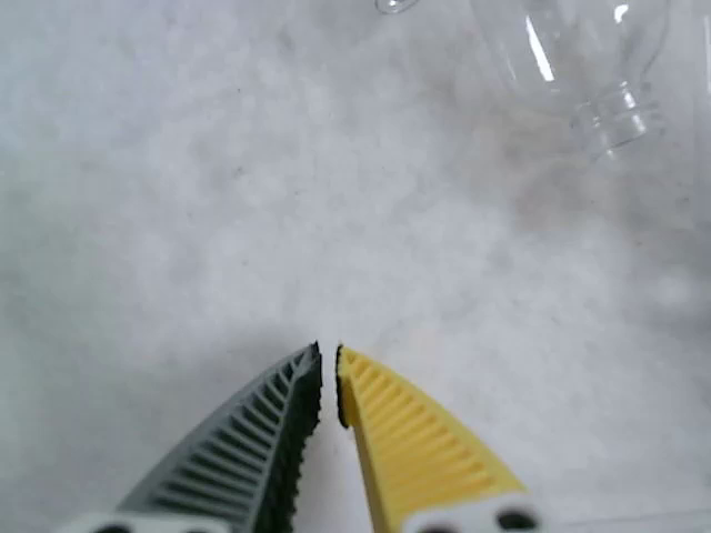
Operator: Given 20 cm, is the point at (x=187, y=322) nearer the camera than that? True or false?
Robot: True
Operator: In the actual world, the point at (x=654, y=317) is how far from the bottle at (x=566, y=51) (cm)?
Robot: 8.7 cm
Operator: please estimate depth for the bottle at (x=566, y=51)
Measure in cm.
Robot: 16.2 cm
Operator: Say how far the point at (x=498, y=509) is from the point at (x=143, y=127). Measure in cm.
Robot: 15.4 cm
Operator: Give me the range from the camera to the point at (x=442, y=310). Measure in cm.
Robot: 14.9 cm
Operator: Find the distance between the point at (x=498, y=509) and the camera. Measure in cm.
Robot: 7.6 cm
